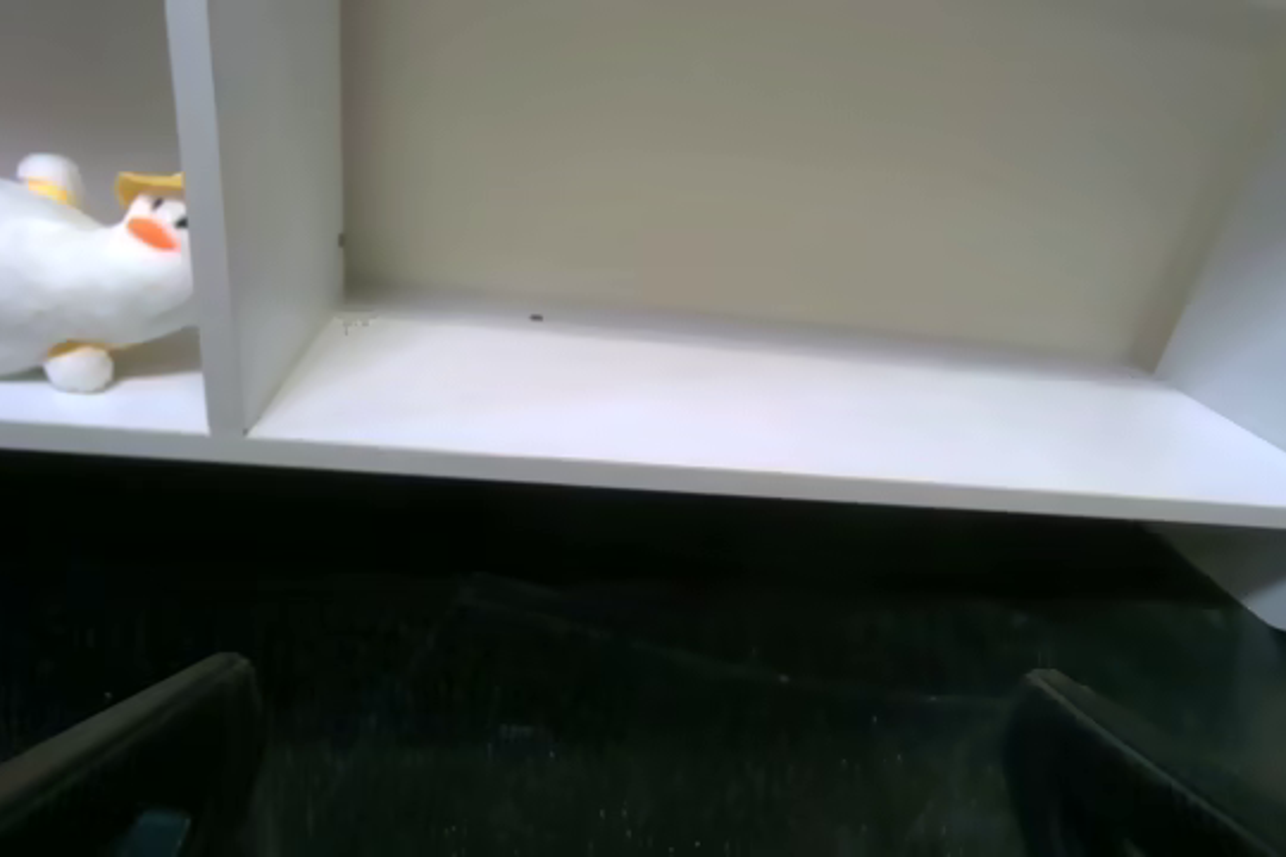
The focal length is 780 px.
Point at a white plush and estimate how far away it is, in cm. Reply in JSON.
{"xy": [8, 272], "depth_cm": 28.4}
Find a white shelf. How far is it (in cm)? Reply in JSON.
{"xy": [803, 408], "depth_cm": 38.7}
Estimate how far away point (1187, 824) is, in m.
0.069
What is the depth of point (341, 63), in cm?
41.4
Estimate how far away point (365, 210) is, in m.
0.454
